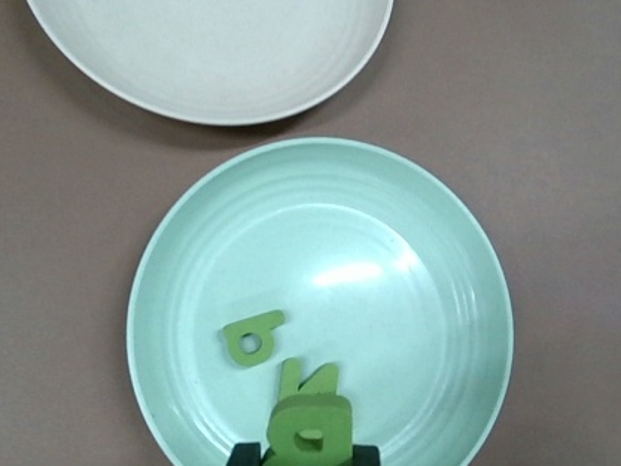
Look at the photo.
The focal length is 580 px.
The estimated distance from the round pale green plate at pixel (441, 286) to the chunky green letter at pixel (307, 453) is 19.3 cm.
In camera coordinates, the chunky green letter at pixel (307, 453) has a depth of 14.3 cm.
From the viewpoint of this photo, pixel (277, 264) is 31.1 cm away.
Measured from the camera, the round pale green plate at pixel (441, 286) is 32.0 cm away.
